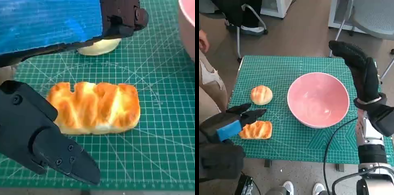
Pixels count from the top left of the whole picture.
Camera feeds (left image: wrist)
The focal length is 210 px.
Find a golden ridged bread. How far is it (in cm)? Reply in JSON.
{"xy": [94, 106], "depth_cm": 23.1}
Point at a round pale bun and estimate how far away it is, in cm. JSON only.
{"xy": [98, 46], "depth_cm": 31.1}
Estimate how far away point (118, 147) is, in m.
0.24
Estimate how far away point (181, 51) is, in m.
0.33
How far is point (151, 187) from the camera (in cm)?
21.8
